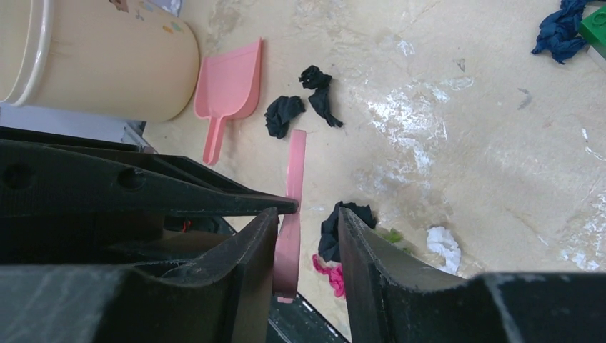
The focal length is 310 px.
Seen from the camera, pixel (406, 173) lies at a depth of 35 cm.
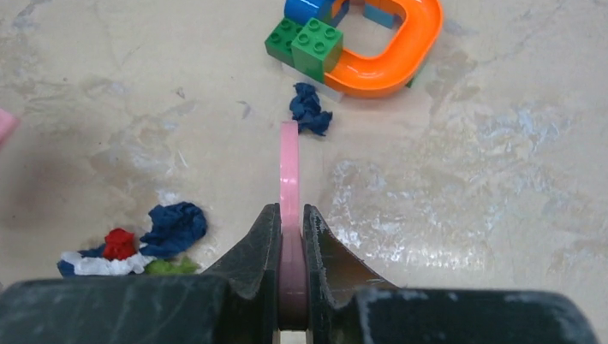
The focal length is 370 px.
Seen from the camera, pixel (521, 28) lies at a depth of 36 cm.
